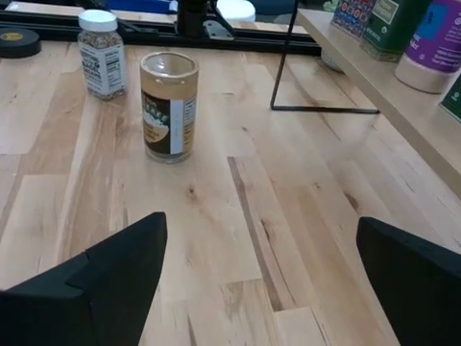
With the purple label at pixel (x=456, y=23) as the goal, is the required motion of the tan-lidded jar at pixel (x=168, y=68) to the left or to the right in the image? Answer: right
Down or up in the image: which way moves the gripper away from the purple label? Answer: down
